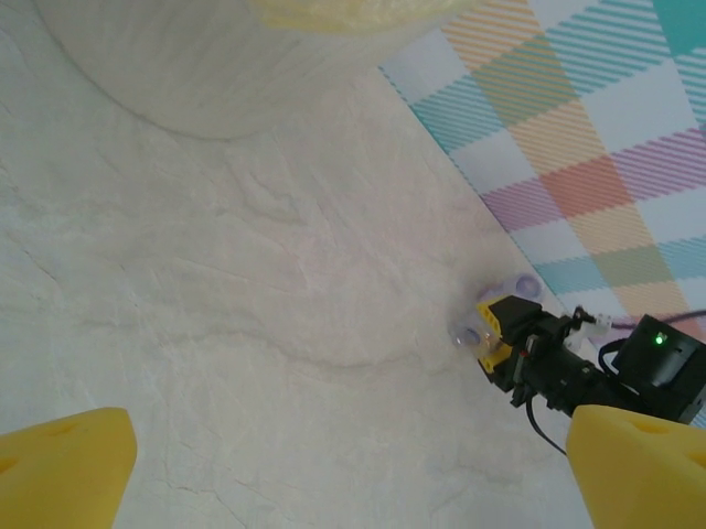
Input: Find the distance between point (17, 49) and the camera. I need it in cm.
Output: 27.6 cm
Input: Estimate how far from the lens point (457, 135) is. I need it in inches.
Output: 22.7 in
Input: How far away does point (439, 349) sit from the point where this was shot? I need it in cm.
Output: 51.2 cm
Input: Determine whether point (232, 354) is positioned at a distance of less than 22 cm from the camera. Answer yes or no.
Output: no
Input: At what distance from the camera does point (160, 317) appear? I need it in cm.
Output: 31.0 cm
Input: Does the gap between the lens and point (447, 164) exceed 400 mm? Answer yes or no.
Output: yes
